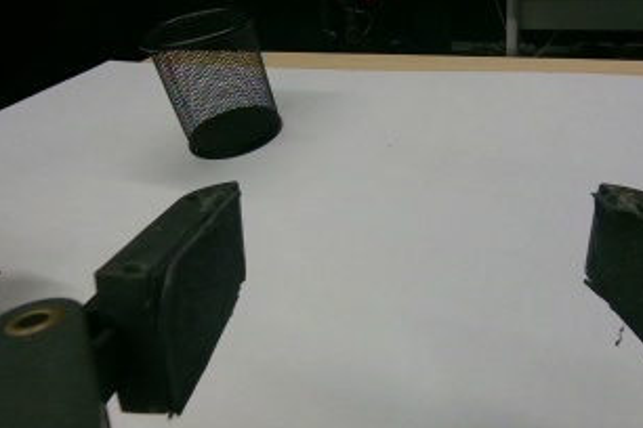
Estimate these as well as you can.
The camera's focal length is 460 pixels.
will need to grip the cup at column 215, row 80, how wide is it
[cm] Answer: Around 7.3 cm, I'd say.
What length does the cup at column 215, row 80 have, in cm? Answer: 12.4 cm.
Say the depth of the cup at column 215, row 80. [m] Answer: 0.338 m.
